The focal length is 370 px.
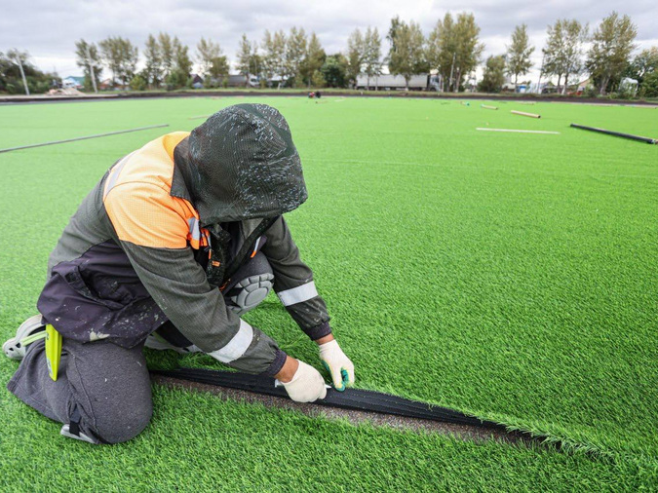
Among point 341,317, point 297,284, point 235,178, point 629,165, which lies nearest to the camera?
point 235,178

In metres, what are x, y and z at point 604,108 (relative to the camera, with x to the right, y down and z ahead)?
(11.78, -5.88, 15.35)

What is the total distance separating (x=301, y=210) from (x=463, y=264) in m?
1.45

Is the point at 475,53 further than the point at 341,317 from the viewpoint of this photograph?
Yes

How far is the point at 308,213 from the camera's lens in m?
3.02

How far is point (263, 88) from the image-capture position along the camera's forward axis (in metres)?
45.9

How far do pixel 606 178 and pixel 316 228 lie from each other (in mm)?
3226

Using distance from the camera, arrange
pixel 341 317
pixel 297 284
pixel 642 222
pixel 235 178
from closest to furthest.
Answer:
pixel 235 178
pixel 297 284
pixel 341 317
pixel 642 222

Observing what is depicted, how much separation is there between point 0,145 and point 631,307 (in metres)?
8.53

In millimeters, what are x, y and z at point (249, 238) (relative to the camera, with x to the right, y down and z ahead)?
(-242, -25, 1138)

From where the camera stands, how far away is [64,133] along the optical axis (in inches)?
296

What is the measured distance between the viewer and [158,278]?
98 cm

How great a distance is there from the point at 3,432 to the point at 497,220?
2884mm

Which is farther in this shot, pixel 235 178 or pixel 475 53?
pixel 475 53

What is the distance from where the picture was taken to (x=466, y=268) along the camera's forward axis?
6.84 ft

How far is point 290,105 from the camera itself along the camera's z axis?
15579mm

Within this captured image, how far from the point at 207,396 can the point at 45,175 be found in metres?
4.17

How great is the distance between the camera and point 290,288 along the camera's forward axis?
4.79 ft

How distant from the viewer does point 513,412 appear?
1.20 m

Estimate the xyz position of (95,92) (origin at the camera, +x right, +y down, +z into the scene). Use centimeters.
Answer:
(-2421, -1603, 3932)

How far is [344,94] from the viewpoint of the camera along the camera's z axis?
97.8 feet

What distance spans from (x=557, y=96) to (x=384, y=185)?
1125 inches

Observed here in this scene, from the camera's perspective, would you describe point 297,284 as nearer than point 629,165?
Yes
